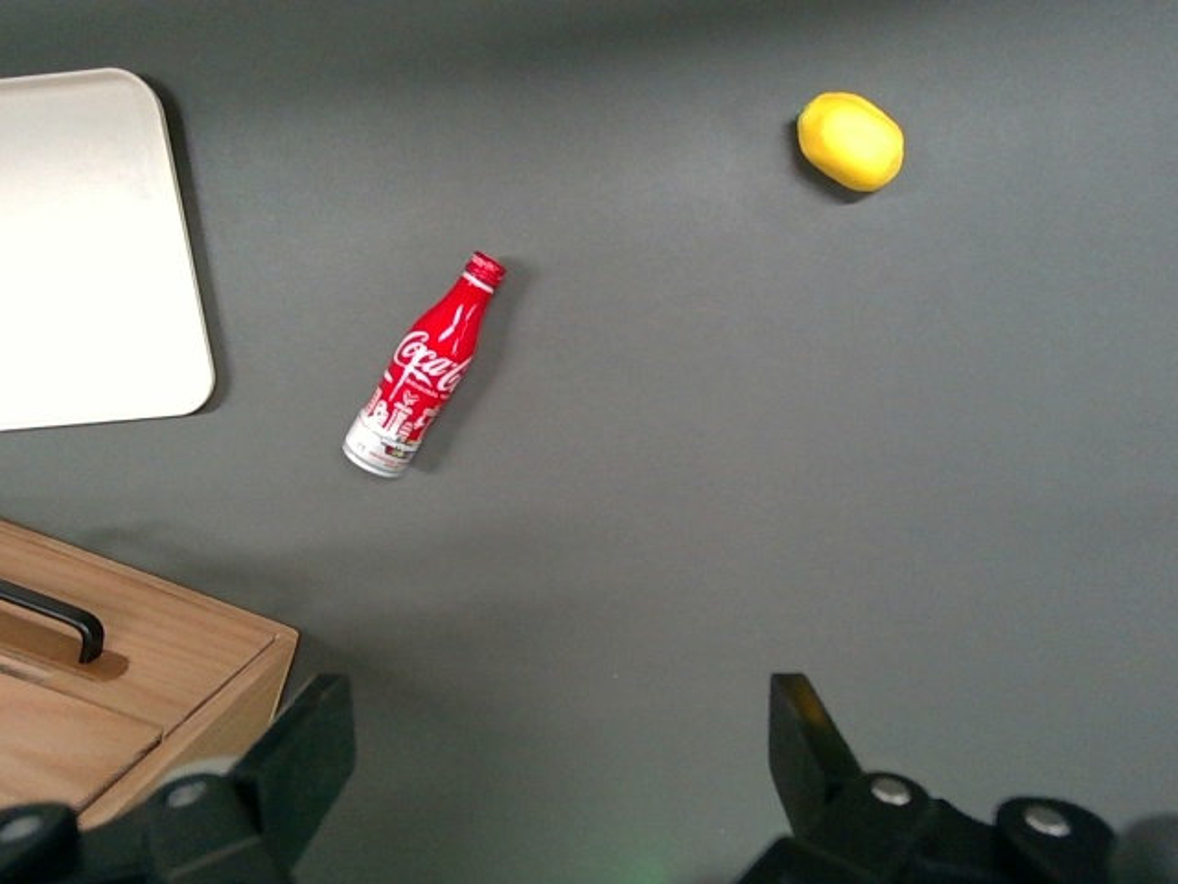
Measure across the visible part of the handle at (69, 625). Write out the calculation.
Physical size ~ 7.5 cm
Edge pixels: (23, 588), (102, 651)
Size in the image = sqrt((102 - 23)**2 + (651 - 588)**2) = 101 px
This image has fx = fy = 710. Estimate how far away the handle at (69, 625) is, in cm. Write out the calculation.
Depth = focal length * physical size / size in the image = 710 * 7.5 / 101 = 52.7 cm
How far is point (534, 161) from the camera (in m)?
0.555
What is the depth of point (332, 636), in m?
0.643
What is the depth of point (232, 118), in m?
0.554
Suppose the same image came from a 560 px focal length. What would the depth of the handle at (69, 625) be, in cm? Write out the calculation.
Depth = focal length * physical size / size in the image = 560 * 7.5 / 101 = 41.6 cm
